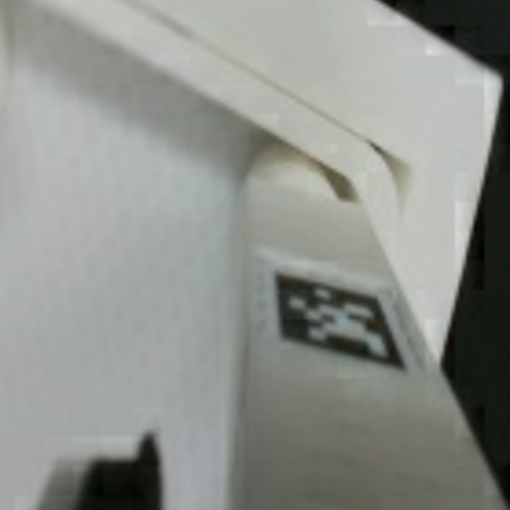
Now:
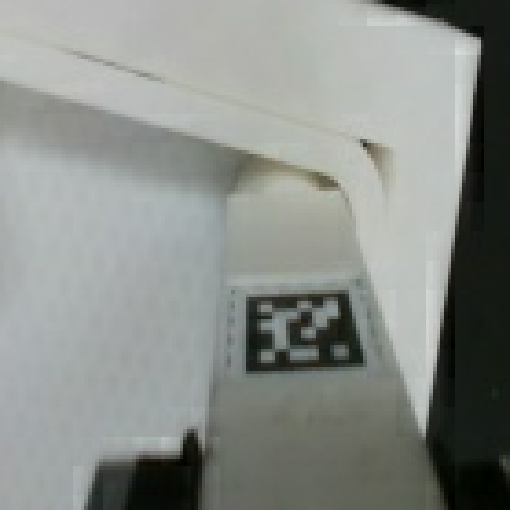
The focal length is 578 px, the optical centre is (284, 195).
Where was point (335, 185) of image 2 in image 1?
[351, 186]
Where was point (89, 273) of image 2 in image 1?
[92, 216]
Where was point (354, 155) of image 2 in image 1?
[372, 162]
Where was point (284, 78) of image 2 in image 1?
[311, 68]
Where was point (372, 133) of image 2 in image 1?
[393, 146]
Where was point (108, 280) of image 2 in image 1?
[110, 229]
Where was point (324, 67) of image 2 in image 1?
[352, 68]
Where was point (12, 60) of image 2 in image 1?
out of view
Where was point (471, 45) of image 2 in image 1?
[495, 85]
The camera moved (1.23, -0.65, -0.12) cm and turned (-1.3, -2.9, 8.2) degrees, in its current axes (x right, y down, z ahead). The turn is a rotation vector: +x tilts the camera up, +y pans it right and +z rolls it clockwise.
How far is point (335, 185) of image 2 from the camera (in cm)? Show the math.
In image 1: (351, 186)
Lens distortion: small
Corrected for the turn = (351, 186) rotated by (1.3, 2.9, -8.2) degrees = (378, 161)
Shift in x = 378 - 335 = 43 px
Pixels from centre = 378 - 284 = 94 px
Depth = (focal length * move right - pixels from centre * move ahead) / shift = (578 * 1.23 - 94 * (-0.12)) / 43 = (710.94 - (-11.28)) / 43 = 722.22 / 43 = 16.8 cm
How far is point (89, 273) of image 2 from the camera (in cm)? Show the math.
In image 1: (92, 216)
Lens distortion: small, but non-square pixels can throw off triangulation
Depth by eye ~ 18.5 cm
